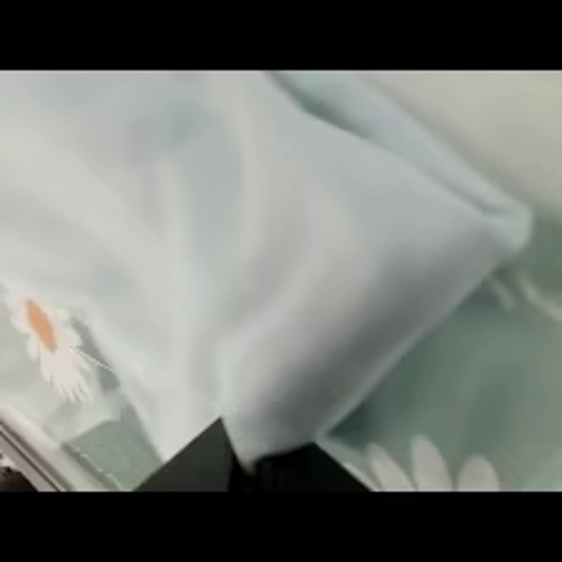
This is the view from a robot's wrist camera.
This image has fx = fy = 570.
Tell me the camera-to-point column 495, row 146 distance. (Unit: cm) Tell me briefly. It's roughly 14.2 centimetres from the lens.
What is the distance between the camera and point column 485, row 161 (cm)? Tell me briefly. Depth: 14.5 centimetres.
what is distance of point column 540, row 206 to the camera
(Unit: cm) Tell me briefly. Somewhere near 14.0 centimetres.
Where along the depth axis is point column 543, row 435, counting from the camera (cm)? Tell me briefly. Depth: 16.6 centimetres.
